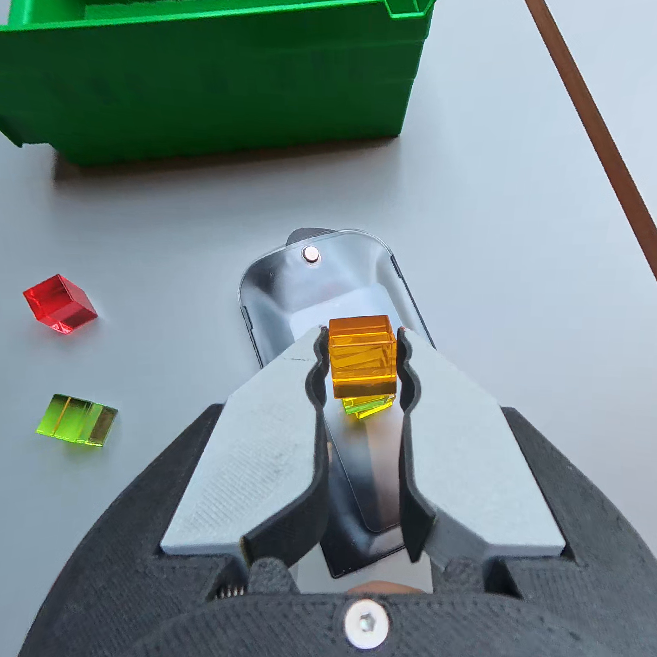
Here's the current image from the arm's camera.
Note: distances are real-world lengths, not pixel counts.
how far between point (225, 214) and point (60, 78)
about 11.4 cm
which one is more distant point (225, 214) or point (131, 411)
point (225, 214)
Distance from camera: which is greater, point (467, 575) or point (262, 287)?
point (262, 287)
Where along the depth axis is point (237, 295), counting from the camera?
about 28.1 cm
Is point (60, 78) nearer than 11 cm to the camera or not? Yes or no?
no
